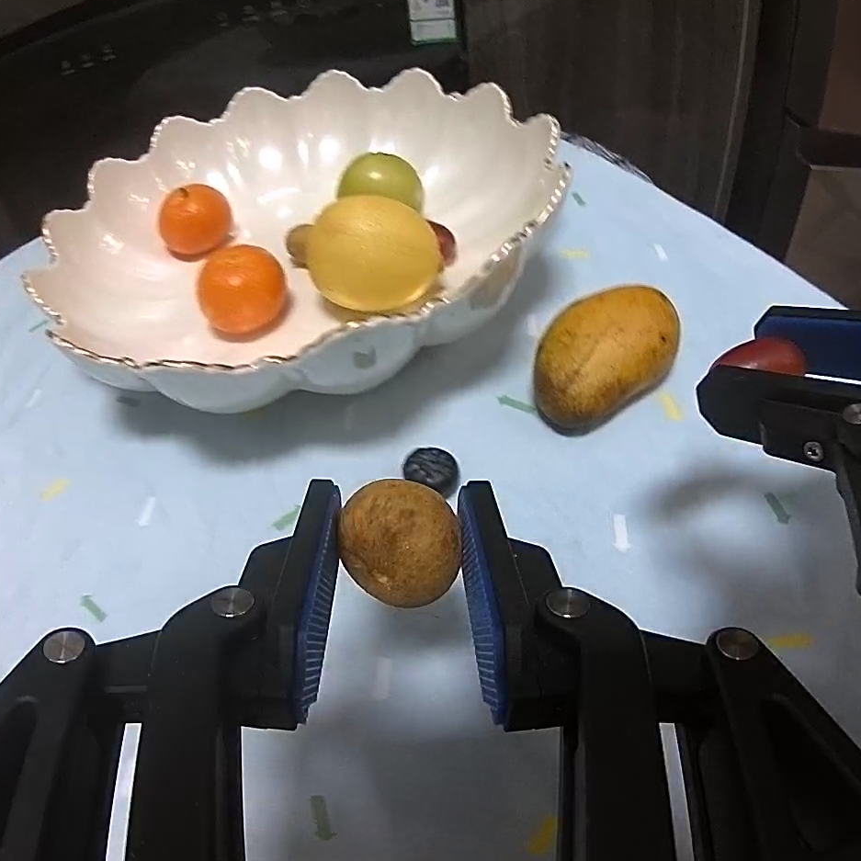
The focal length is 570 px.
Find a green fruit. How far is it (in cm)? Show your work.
Pixel: (379, 180)
Opposite edges: (342, 172), (423, 187)
Size in pixels = √((423 − 342)² + (187 − 172)²) = 82 px
Physical size ≈ 4.4 cm
Depth = focal length × physical size / size in pixels = 570 × 4.4 / 82 = 30.6 cm
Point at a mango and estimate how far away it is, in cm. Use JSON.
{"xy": [606, 356], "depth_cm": 20.9}
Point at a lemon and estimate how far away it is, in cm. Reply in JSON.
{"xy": [376, 254], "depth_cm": 24.4}
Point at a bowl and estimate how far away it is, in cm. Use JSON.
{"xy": [112, 290], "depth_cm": 28.8}
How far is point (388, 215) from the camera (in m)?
0.247
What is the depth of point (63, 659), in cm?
6.2
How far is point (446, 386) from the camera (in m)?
0.247
